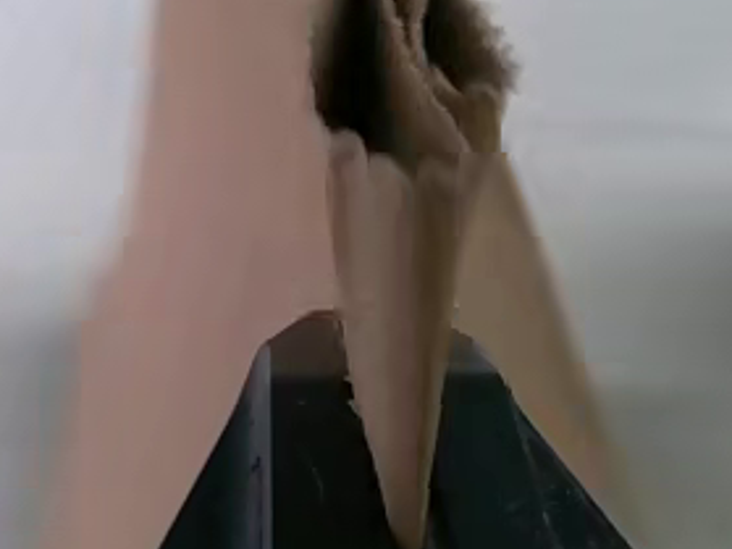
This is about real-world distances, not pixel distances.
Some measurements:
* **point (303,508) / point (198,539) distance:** 0.7 cm.
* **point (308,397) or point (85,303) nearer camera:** Point (308,397).
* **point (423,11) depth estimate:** 7.2 cm.
